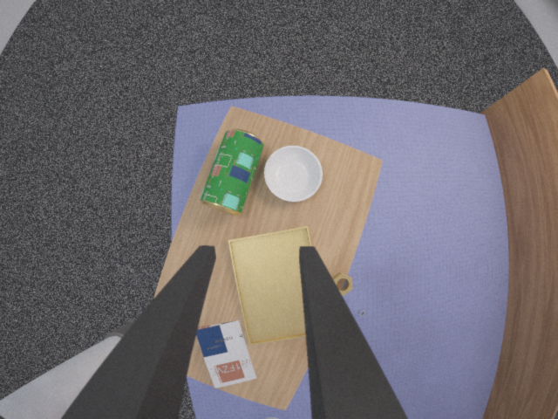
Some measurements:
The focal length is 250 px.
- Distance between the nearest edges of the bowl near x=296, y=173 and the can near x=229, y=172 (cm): 1.2
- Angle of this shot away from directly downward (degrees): 7
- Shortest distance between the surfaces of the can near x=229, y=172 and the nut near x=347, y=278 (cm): 17.5
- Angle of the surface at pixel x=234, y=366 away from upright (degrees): 76
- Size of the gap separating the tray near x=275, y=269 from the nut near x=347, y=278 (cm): 2.1
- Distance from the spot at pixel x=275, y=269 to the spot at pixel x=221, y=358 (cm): 18.1
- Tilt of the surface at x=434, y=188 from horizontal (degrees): 0
